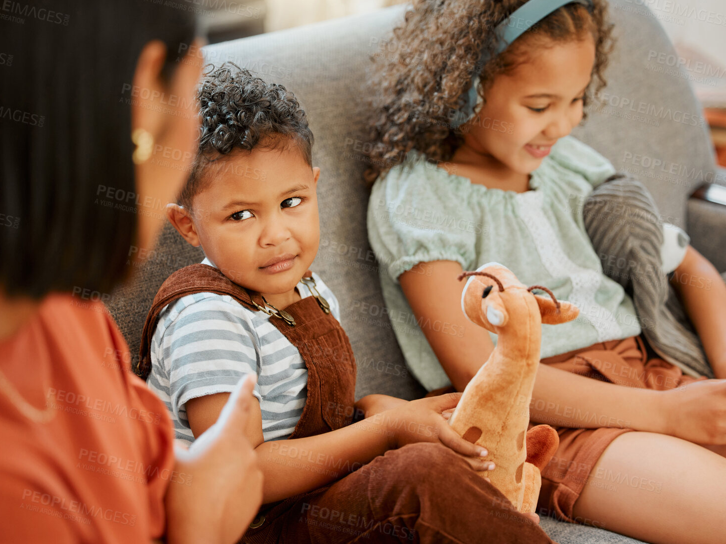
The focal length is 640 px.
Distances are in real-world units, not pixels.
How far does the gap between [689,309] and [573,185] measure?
341 millimetres

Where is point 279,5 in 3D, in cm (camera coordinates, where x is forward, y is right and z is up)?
(243, -32, 101)

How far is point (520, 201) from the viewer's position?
3.66 feet

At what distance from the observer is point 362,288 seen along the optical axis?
1061mm

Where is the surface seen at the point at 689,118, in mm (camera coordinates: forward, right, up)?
(1550, 803, 379)

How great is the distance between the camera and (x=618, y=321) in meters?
1.12

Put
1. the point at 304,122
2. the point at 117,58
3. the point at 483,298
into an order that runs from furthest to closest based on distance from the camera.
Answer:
the point at 304,122 → the point at 483,298 → the point at 117,58

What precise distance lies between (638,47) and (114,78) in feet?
4.67

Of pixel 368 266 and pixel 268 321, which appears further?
pixel 368 266

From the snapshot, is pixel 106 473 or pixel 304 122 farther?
pixel 304 122

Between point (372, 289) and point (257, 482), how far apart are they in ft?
1.78

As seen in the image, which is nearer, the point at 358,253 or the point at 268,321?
the point at 268,321

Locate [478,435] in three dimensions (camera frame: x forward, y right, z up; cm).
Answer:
(69, 13, -18)

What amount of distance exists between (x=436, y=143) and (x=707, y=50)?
2233 mm

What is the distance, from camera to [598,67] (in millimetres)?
1208

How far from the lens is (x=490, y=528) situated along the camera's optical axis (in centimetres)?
63

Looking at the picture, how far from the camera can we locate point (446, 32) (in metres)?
1.04

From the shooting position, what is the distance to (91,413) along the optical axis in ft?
1.60

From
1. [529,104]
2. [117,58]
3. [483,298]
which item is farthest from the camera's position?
[529,104]

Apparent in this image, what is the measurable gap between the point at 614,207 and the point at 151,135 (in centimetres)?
93

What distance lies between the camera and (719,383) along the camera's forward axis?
37.8 inches

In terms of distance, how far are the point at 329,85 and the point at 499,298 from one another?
0.59 m

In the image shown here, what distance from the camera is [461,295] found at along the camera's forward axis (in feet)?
3.15
